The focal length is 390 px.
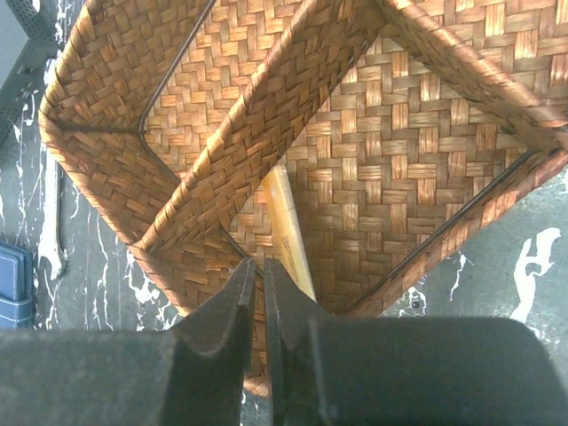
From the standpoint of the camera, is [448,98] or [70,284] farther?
[70,284]

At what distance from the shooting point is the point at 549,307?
187 millimetres

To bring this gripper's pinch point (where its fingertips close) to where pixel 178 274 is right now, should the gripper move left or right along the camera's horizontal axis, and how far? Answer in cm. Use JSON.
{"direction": "left", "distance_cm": 4.3}

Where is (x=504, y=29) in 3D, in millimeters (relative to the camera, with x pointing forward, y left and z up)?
(178, -99, 82)

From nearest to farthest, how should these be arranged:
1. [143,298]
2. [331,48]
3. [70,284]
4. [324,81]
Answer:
[331,48], [324,81], [143,298], [70,284]

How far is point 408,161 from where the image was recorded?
0.202 m

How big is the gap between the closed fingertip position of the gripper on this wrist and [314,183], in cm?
8.8

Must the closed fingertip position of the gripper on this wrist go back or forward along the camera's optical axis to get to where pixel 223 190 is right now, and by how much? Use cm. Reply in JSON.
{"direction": "forward", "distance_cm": 5.3}

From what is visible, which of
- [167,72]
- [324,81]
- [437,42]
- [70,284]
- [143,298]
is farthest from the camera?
[70,284]

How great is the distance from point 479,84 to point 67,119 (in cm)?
20.4

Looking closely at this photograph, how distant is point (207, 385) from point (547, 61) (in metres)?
0.196

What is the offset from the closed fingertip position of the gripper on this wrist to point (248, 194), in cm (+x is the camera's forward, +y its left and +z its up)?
(8.8, 1.2, 3.2)

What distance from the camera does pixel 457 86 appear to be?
0.177m

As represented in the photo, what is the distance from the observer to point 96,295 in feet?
1.035

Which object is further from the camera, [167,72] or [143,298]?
[143,298]

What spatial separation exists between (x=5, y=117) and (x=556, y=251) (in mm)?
402

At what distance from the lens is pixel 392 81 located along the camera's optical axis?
19.9 centimetres

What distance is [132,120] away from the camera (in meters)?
0.255

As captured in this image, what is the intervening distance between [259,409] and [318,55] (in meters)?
0.228

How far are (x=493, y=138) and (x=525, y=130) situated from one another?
42 mm

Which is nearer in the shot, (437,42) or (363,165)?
(437,42)

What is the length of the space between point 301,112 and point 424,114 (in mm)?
62

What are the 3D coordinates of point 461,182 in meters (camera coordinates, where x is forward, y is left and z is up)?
(0.193, -0.087, 0.015)

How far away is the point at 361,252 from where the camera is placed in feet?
0.716

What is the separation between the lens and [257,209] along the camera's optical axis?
24.0 cm

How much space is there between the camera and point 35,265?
34.4 cm

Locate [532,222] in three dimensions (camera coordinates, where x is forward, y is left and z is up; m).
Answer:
(0.185, -0.116, -0.004)
